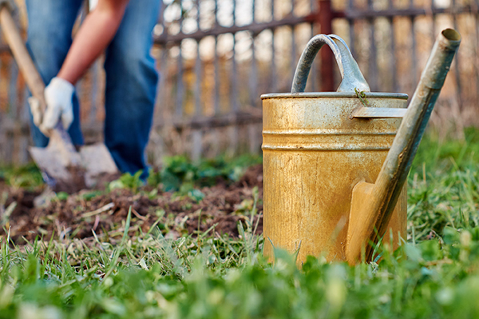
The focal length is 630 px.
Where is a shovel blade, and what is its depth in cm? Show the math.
Location: (76, 172)
Endpoints: (35, 162), (117, 169)
Size in pixels = √((117 - 35)² + (169 - 162)²) = 82 px
Actual size ≈ 24.0 cm
Depth = focal length × actual size / size in pixels = 630 × 24.0 / 82 = 184.4 cm
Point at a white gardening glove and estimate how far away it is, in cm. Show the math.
Location: (57, 105)
Endpoints: (47, 133), (63, 79)
Size in pixels = √((63 - 47)² + (133 - 79)²) = 56 px
Actual size ≈ 15.9 cm
Depth = focal length × actual size / size in pixels = 630 × 15.9 / 56 = 178.9 cm
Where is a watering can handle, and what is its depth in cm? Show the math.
Location: (341, 59)
Endpoints: (299, 57), (363, 76)
Size in pixels = √((363 - 299)² + (76 - 57)²) = 67 px
Actual size ≈ 10.2 cm
Depth = focal length × actual size / size in pixels = 630 × 10.2 / 67 = 95.9 cm
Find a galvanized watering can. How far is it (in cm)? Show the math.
Location: (342, 157)
Endpoints: (293, 251), (446, 29)
Size in pixels = √((446 - 293)² + (251 - 29)²) = 270 px
Actual size ≈ 40.3 cm
Depth = focal length × actual size / size in pixels = 630 × 40.3 / 270 = 94.0 cm
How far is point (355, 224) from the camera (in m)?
0.931
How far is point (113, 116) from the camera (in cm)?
193.4
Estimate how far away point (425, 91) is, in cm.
81.6
